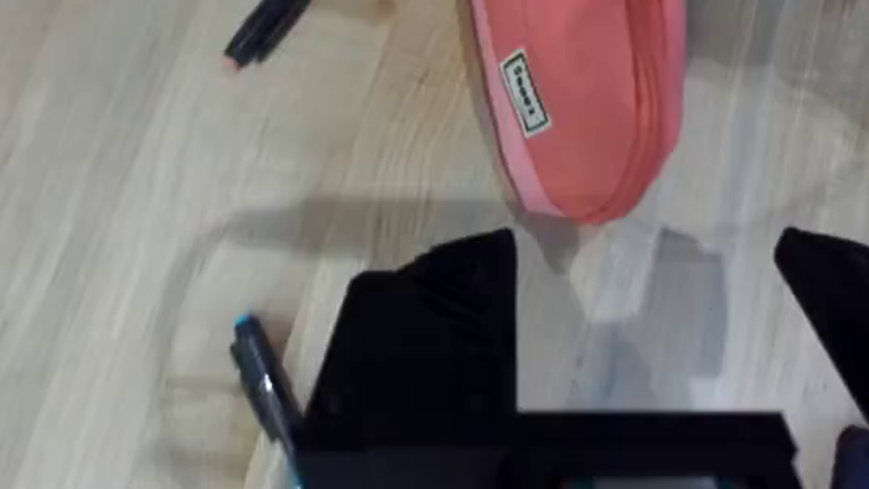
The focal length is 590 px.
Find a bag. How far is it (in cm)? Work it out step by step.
Pixel: (570, 60)
Edges: (484, 64), (685, 64)
Size in the image = 685 − 484 = 201 px
True size ≈ 9.2 cm
Distance from the camera = focal length × true size ÷ size in the image = 590 × 9.2 ÷ 201 = 27.0 cm
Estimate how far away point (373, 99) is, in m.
0.296
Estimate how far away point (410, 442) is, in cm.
9.5
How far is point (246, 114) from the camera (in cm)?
28.6
